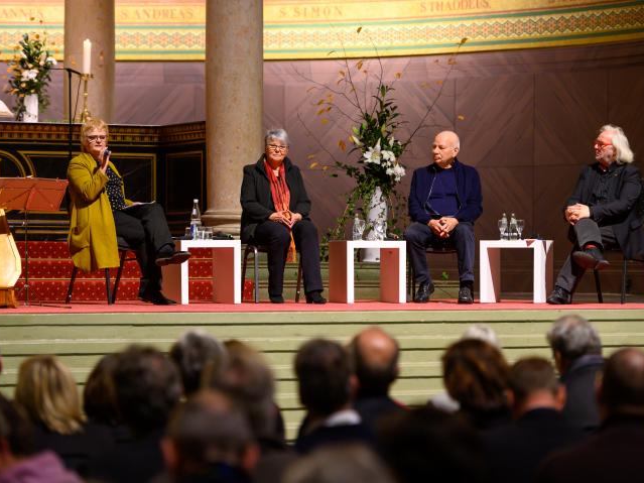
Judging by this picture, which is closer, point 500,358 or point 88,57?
point 500,358

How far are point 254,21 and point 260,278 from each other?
2436 millimetres

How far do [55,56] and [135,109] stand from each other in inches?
43.2

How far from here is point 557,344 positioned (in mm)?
6915

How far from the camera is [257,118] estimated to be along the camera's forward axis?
56.6ft

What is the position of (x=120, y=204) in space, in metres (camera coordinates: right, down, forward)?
(-1.37, -0.25, 13.05)

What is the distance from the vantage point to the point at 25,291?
14196 mm

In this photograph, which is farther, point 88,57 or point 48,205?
point 88,57

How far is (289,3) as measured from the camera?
22056 millimetres

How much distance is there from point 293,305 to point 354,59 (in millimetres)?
9533

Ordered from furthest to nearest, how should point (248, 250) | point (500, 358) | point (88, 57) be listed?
point (88, 57), point (248, 250), point (500, 358)

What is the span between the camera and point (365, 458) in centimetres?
294

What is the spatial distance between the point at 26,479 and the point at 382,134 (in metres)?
11.4

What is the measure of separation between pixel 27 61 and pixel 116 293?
15.5ft

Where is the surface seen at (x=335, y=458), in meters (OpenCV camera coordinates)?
(0.02, 0.32, 2.87)

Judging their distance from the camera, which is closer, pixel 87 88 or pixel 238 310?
pixel 238 310

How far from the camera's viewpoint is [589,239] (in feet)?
42.0

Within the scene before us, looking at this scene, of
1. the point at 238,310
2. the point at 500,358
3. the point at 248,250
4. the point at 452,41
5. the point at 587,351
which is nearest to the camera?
the point at 500,358

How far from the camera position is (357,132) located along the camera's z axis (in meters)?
15.4

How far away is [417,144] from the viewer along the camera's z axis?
21295 mm

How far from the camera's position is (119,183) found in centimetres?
1311

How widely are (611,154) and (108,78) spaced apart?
772 cm
